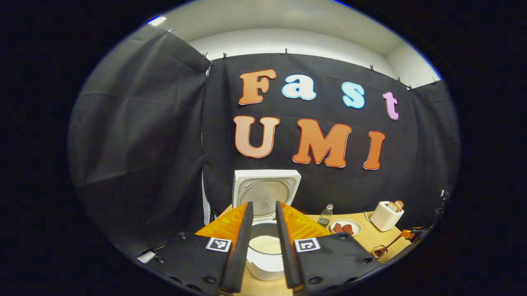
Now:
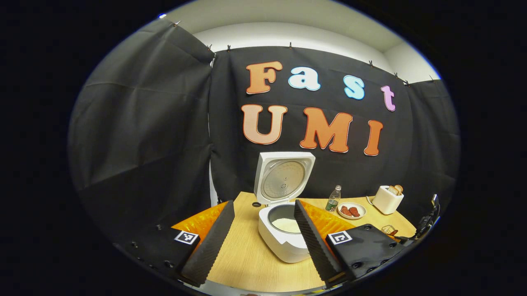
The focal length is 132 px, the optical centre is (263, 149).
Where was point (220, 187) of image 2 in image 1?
[212, 198]
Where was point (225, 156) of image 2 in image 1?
[216, 168]
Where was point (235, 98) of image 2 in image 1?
[229, 108]
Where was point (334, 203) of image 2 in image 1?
[324, 222]
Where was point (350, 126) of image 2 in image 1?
[348, 138]
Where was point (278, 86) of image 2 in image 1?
[272, 96]
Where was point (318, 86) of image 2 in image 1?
[313, 95]
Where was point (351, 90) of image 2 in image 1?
[350, 98]
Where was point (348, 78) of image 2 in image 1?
[347, 85]
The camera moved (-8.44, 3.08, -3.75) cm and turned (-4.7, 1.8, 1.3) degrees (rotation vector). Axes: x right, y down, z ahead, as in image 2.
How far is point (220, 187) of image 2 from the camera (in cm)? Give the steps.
Match in image 1: (212, 198)
Lens distortion: too large to triangulate
Depth by eye ~ 101.9 cm
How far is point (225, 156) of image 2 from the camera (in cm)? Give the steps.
Match in image 1: (216, 168)
Lens distortion: small
With the camera's turn undone = (216, 168) rotated by (4.7, -1.8, -1.3) degrees = (212, 158)
Disparity in x = 212 - 225 = -13 px
Pixels from centre = 212 - 263 = -51 px
Depth = (focal length * move right - pixels from centre * move ahead) / disparity = (132 * (-8.44) - (-51) * (-3.75)) / (-13) = (-1114.08 - 191.25) / (-13) = -1305.33 / (-13) = 100.4 cm
